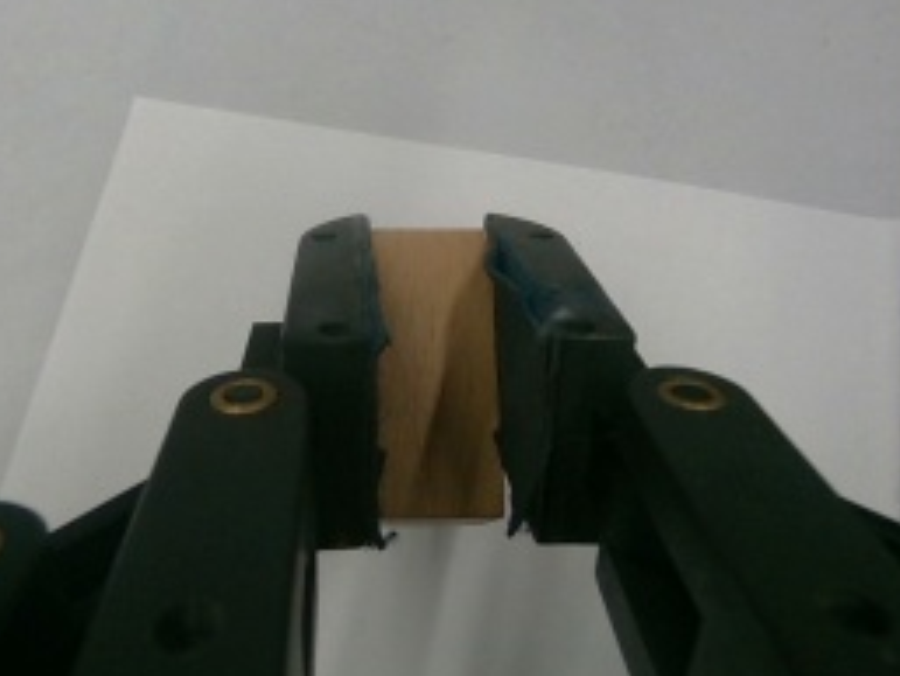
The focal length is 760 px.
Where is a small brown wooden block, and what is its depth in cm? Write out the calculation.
Position in the image: (439, 380)
Endpoints: (434, 231), (442, 518)
Apparent size = √((442 - 434)² + (518 - 231)²) = 287 px
True size ≈ 4.1 cm
Depth = focal length · true size / apparent size = 760 · 4.1 / 287 = 10.9 cm
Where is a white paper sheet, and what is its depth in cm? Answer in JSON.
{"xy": [758, 288], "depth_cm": 13.6}
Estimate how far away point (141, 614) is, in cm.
5.3
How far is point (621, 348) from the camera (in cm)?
8.3
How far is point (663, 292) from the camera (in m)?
0.14
